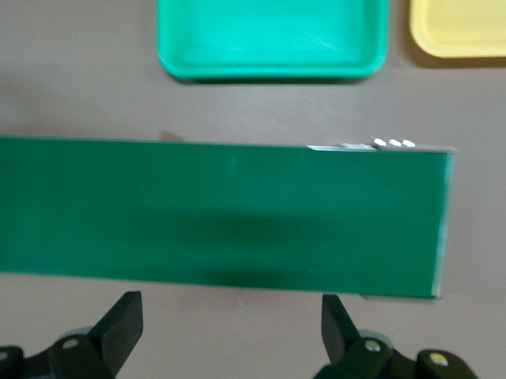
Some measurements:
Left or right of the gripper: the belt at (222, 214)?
left
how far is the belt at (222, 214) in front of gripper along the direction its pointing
0.149 metres
